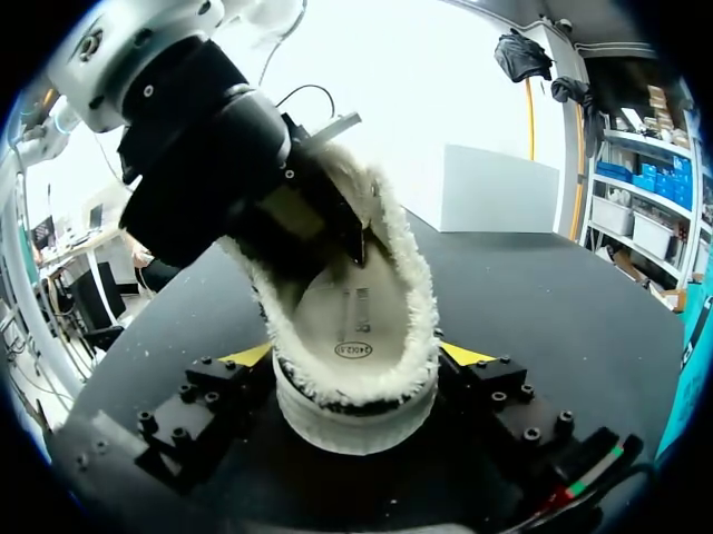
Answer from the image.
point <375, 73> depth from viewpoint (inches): 39.7
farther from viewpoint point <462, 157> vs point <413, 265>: point <462, 157>
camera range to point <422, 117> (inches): 42.4
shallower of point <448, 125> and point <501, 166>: point <501, 166>
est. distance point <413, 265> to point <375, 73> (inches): 56.1
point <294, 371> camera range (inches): 2.9
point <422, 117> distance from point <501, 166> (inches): 40.0
